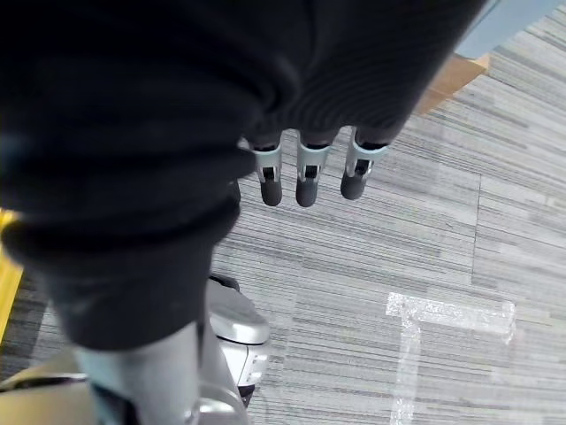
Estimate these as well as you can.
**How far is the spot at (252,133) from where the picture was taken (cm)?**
Its depth is about 9.5 cm.

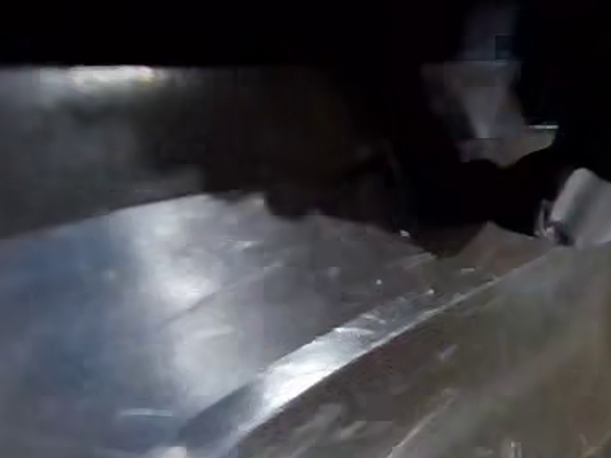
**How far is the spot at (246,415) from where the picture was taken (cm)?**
Its depth is about 6.4 cm.

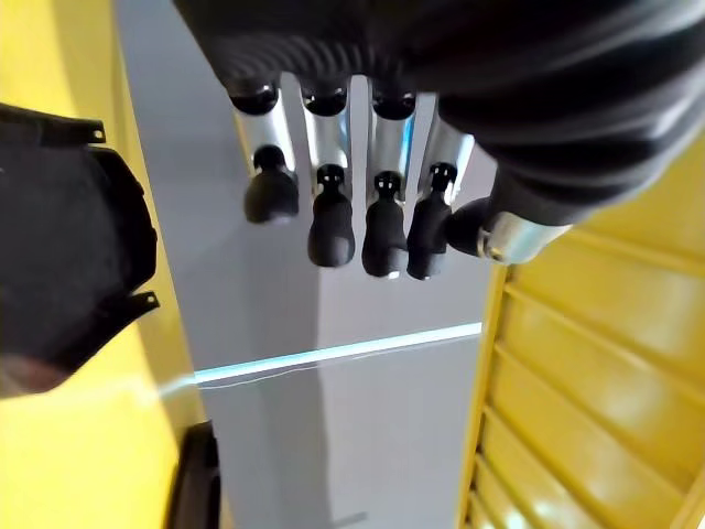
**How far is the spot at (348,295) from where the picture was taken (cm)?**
Its depth is about 92.3 cm.

